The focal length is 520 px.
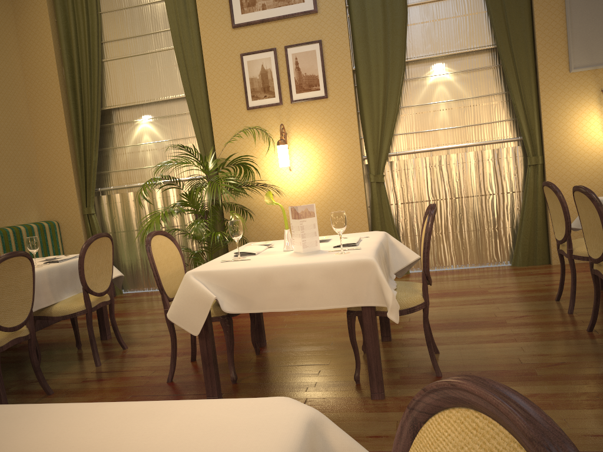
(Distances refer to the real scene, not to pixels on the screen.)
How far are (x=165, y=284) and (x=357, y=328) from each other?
151 centimetres

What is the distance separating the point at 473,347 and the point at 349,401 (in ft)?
3.34

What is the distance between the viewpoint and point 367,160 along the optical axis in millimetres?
5886

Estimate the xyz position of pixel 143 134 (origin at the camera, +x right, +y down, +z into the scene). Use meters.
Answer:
(-1.93, -1.12, 6.41)

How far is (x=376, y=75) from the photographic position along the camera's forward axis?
18.2 ft

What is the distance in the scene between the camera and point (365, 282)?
2.62m

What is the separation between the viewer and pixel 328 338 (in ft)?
12.5

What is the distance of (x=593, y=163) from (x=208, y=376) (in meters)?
4.37

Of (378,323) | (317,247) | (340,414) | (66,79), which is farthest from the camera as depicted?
(66,79)

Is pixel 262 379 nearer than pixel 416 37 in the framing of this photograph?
Yes

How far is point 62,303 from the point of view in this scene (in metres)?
3.81

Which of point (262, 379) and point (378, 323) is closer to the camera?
point (262, 379)

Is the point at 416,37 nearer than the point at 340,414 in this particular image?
No

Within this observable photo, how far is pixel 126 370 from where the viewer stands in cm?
363

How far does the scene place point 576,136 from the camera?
5198mm

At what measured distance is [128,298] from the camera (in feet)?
20.5

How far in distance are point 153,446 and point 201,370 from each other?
265 cm

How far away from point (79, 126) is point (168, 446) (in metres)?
6.19

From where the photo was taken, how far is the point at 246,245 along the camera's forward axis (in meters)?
3.54

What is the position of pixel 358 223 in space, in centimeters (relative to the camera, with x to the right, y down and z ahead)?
(63, -3, 575)

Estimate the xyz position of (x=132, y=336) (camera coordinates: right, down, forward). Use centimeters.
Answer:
(-145, 95, 449)

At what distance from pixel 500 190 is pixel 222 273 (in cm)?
385

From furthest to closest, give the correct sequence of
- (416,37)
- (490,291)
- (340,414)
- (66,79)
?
(66,79) → (416,37) → (490,291) → (340,414)
